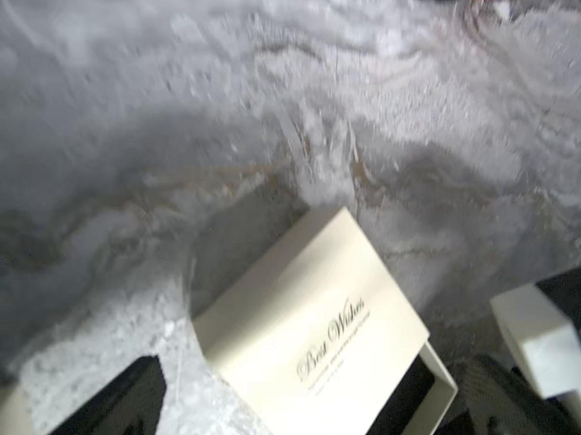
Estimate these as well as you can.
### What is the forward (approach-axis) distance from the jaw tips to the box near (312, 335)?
33 millimetres

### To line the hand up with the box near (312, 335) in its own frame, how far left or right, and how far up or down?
left by 2 millimetres, then down by 23 millimetres

